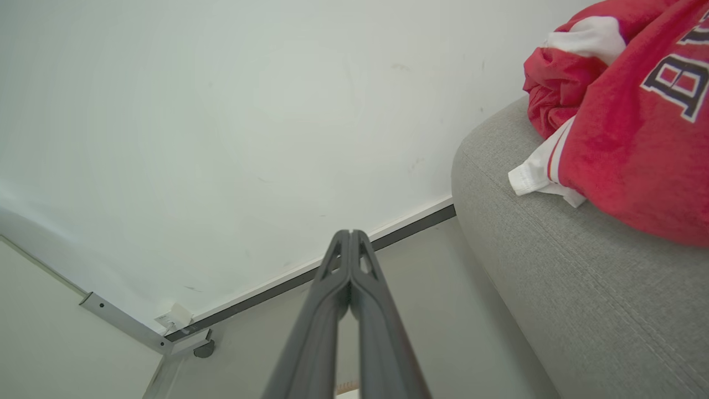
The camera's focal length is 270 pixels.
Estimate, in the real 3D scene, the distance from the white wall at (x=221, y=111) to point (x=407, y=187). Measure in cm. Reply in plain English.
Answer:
Looks like 49.0 centimetres.
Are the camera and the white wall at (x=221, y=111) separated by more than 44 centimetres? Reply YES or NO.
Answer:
YES.
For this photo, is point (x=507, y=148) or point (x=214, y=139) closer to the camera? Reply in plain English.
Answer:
I'd say point (x=507, y=148).
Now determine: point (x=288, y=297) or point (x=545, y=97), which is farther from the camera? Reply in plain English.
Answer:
Point (x=288, y=297) is deeper.
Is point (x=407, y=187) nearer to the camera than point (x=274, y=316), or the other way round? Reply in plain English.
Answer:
Point (x=407, y=187) is nearer.
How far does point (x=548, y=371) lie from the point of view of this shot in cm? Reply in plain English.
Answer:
Looks like 31.5 centimetres.
